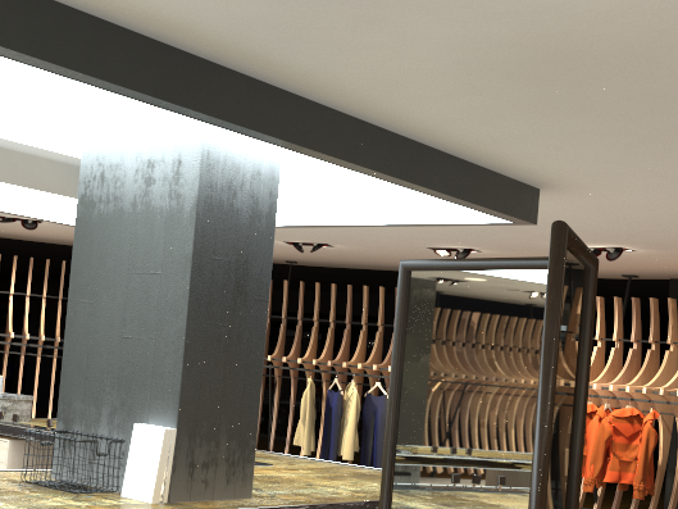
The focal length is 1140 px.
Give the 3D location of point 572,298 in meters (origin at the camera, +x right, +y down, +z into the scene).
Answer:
(0.66, 0.13, 3.33)

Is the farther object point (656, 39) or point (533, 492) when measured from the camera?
point (656, 39)

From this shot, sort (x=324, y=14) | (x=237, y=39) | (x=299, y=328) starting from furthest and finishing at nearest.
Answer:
(x=299, y=328)
(x=237, y=39)
(x=324, y=14)

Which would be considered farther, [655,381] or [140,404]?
[655,381]

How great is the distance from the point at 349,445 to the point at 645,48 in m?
8.90

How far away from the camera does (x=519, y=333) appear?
388cm

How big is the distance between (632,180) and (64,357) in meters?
3.61

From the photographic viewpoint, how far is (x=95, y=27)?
4.52 meters

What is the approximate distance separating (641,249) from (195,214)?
19.7 feet

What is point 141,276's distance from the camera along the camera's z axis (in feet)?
18.8

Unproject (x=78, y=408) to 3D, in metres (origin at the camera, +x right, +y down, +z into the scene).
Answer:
(-1.37, 0.81, 5.88)

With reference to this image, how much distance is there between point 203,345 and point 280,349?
8.37 m

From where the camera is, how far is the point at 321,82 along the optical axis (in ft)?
17.5

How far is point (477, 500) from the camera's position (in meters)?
3.91

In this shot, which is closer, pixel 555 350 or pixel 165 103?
pixel 555 350

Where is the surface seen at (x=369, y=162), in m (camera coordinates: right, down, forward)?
(0.16, -0.49, 6.12)

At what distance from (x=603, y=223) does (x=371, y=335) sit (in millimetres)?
12383

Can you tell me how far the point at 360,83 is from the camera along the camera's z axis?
531 cm

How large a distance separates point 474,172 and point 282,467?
8.17 ft

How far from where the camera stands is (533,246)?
11.0 m

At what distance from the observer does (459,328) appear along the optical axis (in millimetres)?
4068

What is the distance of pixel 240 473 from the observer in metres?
5.86

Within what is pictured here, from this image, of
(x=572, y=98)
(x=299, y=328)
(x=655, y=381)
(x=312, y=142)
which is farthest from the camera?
(x=299, y=328)
